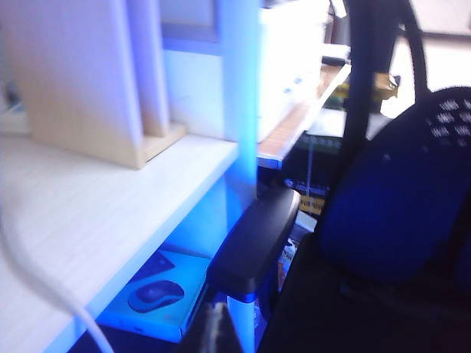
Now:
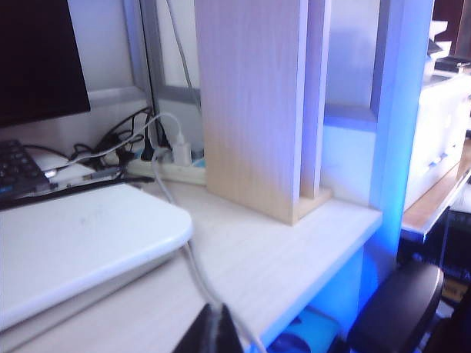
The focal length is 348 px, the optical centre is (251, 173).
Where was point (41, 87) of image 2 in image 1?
out of view
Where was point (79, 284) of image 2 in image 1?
out of view
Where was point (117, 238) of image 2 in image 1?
out of view
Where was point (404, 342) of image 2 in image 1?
[260, 268]
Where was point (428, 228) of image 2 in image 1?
[284, 154]
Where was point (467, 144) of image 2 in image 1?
[323, 70]
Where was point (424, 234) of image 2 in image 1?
[281, 160]
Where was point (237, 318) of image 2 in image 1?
[55, 291]
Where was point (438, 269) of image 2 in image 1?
[295, 192]
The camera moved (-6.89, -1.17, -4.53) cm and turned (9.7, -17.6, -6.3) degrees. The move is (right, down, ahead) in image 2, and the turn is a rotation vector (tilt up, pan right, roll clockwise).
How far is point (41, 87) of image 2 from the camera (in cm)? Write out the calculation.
In image 1: out of view, so can't triangulate
Estimated depth ≈ 60.0 cm
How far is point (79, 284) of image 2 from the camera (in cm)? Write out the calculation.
In image 1: out of view, so can't triangulate
Estimated depth ≈ 34.9 cm
